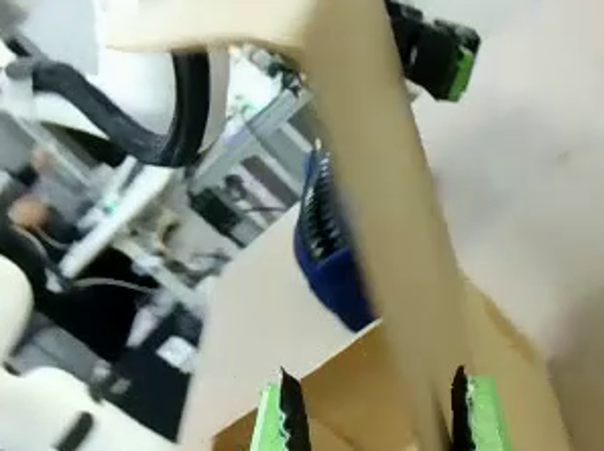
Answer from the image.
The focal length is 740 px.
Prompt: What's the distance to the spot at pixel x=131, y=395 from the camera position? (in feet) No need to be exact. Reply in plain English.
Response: I'd estimate 7 feet.

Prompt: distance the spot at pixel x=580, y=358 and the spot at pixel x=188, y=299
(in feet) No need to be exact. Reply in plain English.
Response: 7 feet or so.

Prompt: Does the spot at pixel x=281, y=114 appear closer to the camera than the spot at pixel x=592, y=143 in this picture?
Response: Nope

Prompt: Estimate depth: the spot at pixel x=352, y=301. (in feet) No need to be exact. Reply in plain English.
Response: 2 feet or so.

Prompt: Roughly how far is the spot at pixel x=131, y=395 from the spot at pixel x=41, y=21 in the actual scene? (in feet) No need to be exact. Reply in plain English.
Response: That's roughly 14 feet.

